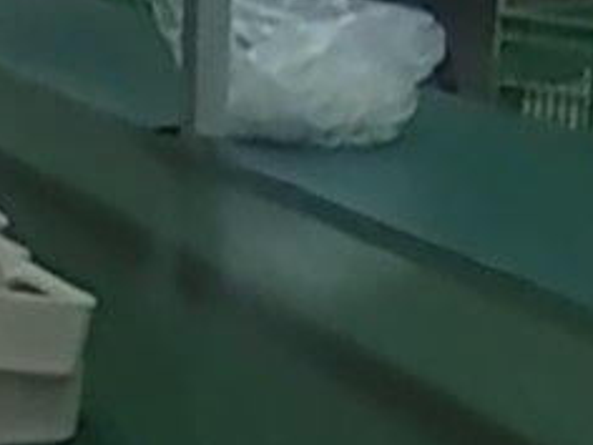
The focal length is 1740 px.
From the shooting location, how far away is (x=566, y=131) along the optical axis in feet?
7.572

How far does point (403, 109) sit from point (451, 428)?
477 mm

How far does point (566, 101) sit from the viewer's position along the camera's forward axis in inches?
90.63

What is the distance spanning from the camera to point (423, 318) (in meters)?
1.642

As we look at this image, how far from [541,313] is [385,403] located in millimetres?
203

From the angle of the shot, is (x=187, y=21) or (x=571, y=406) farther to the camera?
(x=187, y=21)

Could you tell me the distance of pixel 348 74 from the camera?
1.726 m

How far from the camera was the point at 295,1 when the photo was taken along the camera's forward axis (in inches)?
69.14

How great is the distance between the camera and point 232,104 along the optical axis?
1738 millimetres

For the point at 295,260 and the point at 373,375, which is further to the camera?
the point at 295,260

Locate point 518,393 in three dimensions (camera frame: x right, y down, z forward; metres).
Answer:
(0.206, 0.158, 1.597)

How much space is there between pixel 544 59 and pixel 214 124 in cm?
69.0

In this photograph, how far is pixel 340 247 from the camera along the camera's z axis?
1.648 meters

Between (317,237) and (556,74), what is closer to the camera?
(317,237)

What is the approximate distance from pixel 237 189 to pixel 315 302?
14.5 centimetres

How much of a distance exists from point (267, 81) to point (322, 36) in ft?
0.269

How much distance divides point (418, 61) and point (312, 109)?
13.3 centimetres

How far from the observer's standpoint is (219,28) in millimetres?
1755

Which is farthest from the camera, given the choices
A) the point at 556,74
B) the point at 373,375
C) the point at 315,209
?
the point at 556,74

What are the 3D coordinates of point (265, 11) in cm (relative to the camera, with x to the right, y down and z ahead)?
(-3.2, -21.3, 176.3)

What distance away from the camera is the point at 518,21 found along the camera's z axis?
2343mm

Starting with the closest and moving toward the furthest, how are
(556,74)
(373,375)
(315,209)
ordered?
1. (373,375)
2. (315,209)
3. (556,74)

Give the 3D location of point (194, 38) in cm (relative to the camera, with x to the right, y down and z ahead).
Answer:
(-10.2, -18.4, 174.9)
